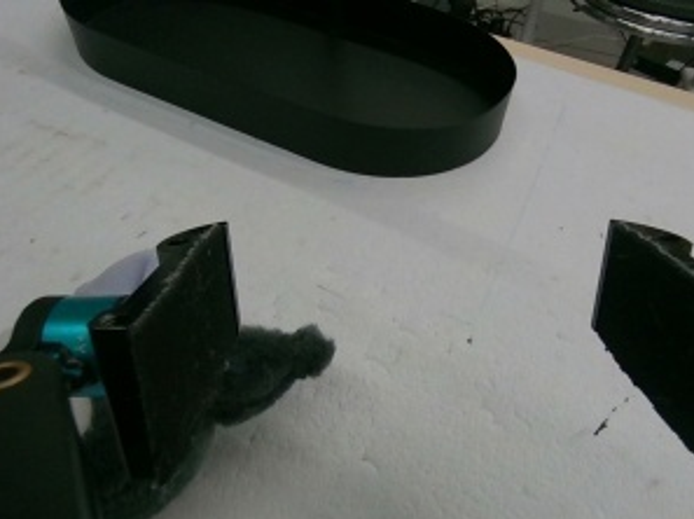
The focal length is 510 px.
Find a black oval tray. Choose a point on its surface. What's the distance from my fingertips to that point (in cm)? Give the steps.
Where the fingertips would meet: at (415, 309), depth ≈ 11.2 cm
Black oval tray: at (363, 82), depth ≈ 32.5 cm
Ahead = object depth - fingertip depth = 32.5 - 11.2 = 21.3 cm
Right of the fingertips ≈ -1.7 cm
Down from the fingertips ≈ -13.3 cm
Total distance = √(ahead² + right² + down²) = √(21.3² + (-1.7)² + (-13.3)²) = 25.2 cm
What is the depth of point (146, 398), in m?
0.071
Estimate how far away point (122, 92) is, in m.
0.297
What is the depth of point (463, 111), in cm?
31.4
